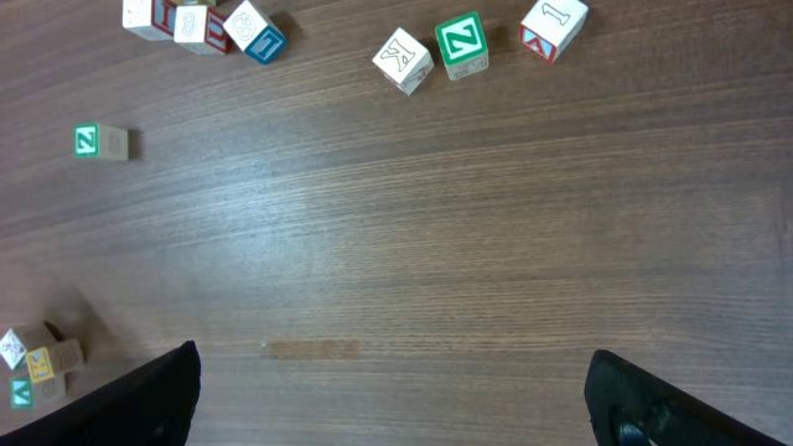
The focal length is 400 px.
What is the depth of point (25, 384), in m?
0.378
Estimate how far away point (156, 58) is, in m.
0.370
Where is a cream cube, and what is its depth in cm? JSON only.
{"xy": [403, 57], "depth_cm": 28.0}
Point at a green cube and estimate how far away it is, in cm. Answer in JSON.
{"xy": [461, 32], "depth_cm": 27.0}
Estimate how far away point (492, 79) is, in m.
0.294
